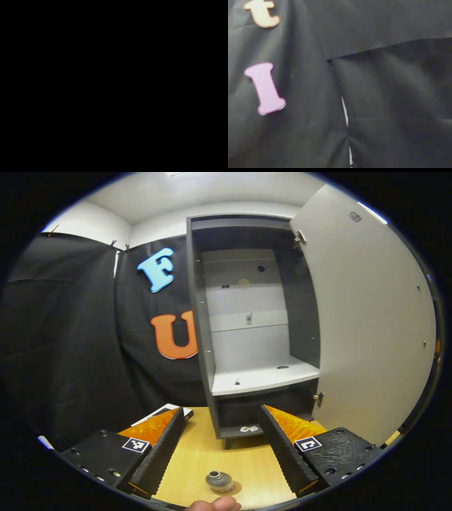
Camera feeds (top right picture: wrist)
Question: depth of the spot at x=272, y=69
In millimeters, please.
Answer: I'd estimate 803 mm.

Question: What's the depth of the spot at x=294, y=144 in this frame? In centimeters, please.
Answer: It's 82 cm away.

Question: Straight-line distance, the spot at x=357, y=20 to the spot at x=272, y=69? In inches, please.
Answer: Around 20 in, point to point.

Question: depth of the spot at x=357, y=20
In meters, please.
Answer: About 0.80 m.

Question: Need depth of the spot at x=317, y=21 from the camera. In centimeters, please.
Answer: It's roughly 94 cm from the lens.

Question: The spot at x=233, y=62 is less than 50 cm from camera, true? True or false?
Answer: False

